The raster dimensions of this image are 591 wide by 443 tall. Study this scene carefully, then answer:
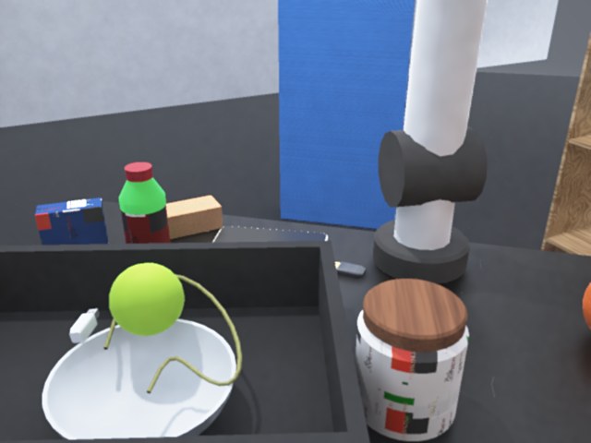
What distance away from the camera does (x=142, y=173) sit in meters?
0.619

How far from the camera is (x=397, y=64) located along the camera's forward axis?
5.867 ft

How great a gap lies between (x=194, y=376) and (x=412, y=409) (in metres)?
0.186

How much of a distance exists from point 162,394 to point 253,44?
11.682ft

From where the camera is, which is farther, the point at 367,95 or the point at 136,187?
the point at 367,95

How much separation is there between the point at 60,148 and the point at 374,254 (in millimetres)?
2629

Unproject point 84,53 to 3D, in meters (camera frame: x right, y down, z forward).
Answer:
(-1.251, -0.993, 3.278)

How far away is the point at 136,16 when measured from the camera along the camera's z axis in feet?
10.930

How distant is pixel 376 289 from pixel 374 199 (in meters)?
1.602

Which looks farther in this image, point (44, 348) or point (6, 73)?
point (6, 73)

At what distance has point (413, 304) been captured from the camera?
1.366ft

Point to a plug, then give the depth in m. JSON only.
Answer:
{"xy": [350, 269], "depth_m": 0.642}

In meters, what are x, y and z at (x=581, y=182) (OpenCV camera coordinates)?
(0.723, -0.099, 1.399)

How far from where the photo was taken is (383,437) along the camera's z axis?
432 millimetres

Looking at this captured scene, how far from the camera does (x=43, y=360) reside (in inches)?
19.98

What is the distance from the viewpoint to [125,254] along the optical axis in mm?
548

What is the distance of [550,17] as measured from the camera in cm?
499.6

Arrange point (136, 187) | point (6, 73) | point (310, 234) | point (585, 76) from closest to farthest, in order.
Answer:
point (136, 187)
point (310, 234)
point (585, 76)
point (6, 73)
